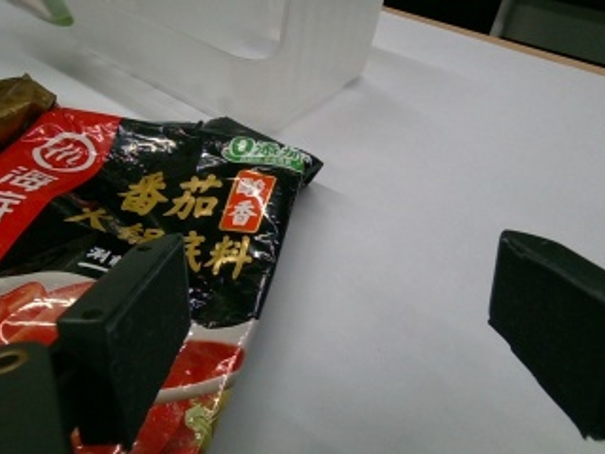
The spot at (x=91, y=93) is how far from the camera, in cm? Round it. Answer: Around 29 centimetres.
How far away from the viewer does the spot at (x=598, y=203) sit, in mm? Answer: 234 millimetres, roughly.
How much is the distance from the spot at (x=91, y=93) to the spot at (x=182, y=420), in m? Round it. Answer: Around 0.25 metres.
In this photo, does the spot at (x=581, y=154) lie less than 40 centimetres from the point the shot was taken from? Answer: Yes.
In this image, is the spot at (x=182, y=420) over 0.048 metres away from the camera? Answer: Yes.
